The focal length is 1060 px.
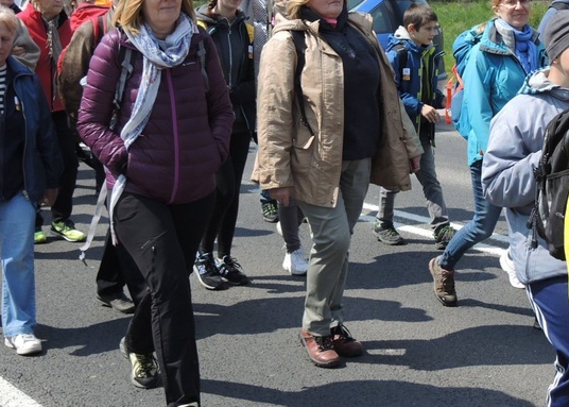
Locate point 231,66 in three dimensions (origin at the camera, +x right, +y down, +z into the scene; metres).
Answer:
(-0.33, -0.85, 6.58)

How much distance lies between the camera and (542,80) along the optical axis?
406 cm

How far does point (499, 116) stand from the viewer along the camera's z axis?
4129mm

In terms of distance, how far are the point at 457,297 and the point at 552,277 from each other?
2725 millimetres

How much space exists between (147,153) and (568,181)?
6.71 ft

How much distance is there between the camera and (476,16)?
24.1 metres

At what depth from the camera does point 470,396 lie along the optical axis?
4813 mm

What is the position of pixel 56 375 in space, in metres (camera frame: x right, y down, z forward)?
(-1.11, 0.84, 5.14)

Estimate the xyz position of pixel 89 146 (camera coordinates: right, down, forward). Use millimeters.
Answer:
(-846, -249, 4579)

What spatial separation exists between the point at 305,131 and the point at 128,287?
52.7 inches

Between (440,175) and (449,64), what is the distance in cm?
986

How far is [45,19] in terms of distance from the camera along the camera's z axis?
25.4ft

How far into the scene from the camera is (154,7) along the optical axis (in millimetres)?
4482

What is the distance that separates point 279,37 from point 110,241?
1.68 m

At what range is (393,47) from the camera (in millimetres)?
7516

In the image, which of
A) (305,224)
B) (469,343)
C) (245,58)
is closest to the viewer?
(469,343)

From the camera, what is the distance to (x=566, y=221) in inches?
113

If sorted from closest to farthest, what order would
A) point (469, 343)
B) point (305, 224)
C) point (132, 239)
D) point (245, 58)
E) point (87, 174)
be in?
point (132, 239) → point (469, 343) → point (245, 58) → point (305, 224) → point (87, 174)

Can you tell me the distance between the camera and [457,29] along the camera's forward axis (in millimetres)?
23300

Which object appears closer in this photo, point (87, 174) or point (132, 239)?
point (132, 239)

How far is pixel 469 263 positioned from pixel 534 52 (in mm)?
1614

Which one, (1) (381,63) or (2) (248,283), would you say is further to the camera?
(2) (248,283)

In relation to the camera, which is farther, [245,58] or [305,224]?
[305,224]
